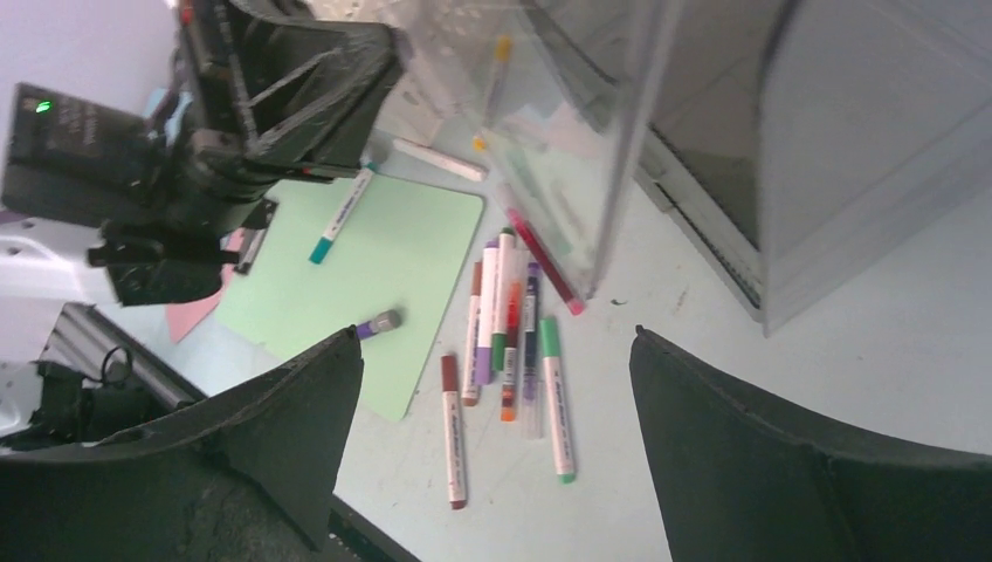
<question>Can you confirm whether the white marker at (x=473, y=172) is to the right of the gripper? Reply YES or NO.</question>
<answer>NO</answer>
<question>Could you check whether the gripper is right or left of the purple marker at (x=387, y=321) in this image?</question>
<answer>right</answer>
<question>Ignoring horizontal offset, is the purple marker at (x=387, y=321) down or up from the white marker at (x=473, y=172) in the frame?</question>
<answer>down</answer>
